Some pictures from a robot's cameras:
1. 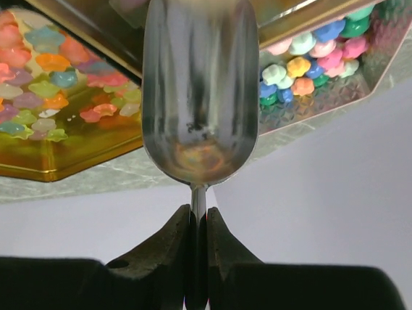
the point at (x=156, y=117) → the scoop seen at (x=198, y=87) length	0.9 inches.
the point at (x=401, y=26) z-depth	8.4 inches.
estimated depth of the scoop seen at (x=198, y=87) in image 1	5.0 inches.
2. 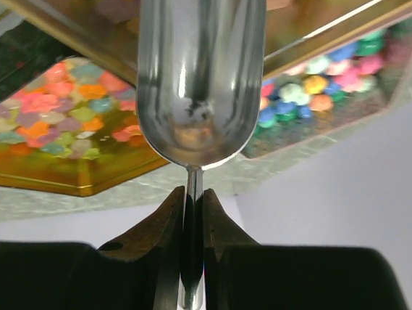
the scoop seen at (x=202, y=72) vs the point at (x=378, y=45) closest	The scoop seen at (x=202, y=72).
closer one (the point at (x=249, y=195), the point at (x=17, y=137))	The point at (x=17, y=137).
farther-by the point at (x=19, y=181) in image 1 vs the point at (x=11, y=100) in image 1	9.5 inches.
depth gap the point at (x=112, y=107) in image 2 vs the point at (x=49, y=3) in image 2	5.6 inches.
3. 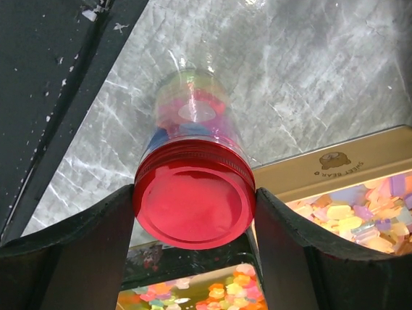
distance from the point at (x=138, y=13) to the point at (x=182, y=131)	4.5 inches.
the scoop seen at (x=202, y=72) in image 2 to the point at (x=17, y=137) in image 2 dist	8.6 inches.
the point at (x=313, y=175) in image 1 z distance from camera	23.6 inches.
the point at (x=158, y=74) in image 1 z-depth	5.1 inches.
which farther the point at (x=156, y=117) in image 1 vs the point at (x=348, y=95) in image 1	The point at (x=348, y=95) in image 1.
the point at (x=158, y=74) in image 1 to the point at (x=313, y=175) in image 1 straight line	21.2 inches.
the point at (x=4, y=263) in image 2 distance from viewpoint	1.3 inches.
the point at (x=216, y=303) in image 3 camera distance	16.0 inches.
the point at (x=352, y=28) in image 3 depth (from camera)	8.7 inches.
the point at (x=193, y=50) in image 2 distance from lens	4.6 inches.
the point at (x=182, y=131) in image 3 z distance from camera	5.9 inches.
